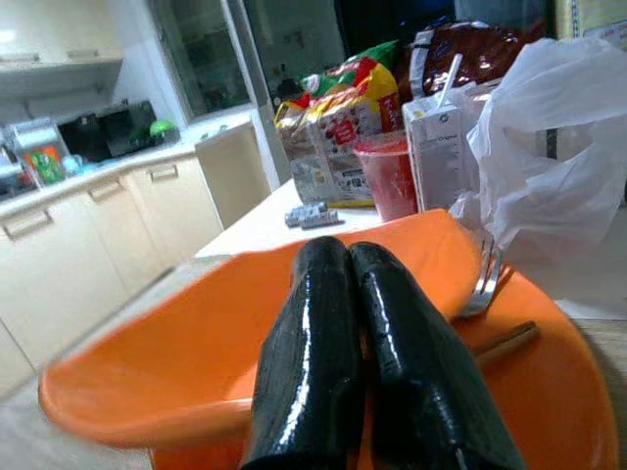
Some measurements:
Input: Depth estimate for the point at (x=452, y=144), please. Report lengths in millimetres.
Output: 265 mm
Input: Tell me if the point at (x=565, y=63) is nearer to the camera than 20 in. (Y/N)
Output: Y
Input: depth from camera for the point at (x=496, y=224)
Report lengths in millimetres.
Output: 241 mm
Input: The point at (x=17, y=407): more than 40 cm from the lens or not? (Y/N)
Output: N
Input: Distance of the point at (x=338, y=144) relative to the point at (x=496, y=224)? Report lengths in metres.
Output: 0.246 m
